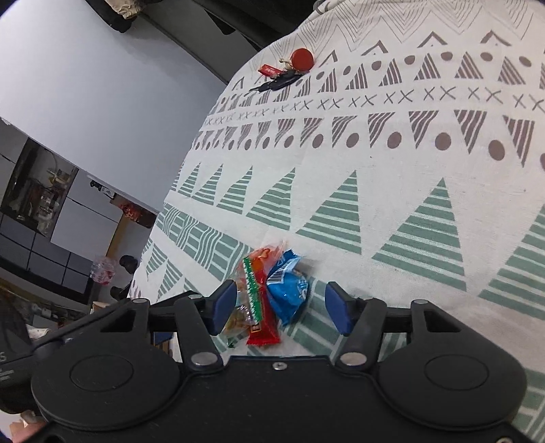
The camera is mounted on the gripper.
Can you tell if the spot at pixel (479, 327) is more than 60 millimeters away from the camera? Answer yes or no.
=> yes
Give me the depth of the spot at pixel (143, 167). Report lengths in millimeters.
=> Estimated at 1245 millimeters.
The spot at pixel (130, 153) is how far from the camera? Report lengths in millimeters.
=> Somewhere near 1171 millimeters.
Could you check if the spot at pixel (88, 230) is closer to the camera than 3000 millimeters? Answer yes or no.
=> yes
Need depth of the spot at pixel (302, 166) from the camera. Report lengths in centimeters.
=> Somewhere near 26.8 centimeters.
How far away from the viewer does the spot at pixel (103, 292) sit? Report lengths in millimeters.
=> About 2054 millimeters.
